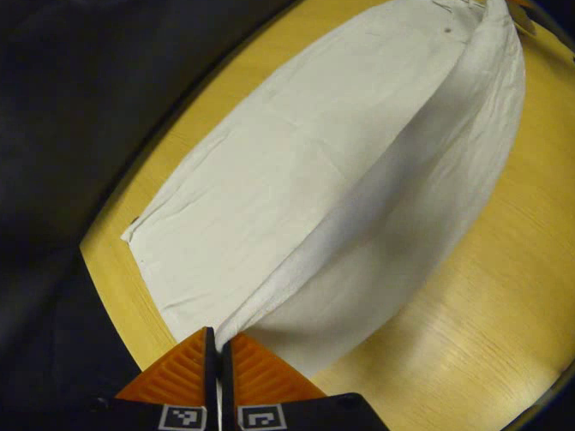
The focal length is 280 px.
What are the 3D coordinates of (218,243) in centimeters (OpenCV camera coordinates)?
(-7.1, 3.4, 28.0)

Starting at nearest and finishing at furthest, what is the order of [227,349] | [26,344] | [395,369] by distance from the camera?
[227,349]
[395,369]
[26,344]

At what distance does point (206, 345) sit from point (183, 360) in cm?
1.7

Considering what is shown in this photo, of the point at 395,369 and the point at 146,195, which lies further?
the point at 146,195

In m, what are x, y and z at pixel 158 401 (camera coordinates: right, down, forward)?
(-0.039, 0.074, 0.066)

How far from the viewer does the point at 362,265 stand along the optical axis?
0.645 ft

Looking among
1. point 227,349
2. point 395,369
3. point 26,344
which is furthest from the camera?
point 26,344

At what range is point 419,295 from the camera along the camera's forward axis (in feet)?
0.674

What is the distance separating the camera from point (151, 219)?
321 mm

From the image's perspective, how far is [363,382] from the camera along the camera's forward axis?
0.634ft

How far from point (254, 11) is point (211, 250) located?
1.404 ft

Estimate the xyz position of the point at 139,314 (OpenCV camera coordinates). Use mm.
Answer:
(-179, 144, 286)

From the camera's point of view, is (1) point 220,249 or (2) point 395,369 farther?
(1) point 220,249

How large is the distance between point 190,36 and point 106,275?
0.409m

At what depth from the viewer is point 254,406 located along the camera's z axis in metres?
0.066

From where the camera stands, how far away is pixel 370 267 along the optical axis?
7.80 inches

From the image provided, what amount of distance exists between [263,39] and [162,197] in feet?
1.123

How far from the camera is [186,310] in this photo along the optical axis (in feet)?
0.867

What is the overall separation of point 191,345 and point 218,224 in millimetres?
189

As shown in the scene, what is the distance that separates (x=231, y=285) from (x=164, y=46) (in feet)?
1.134

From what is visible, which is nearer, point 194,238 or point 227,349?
point 227,349

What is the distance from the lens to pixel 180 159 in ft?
1.123

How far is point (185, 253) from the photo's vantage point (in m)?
0.289
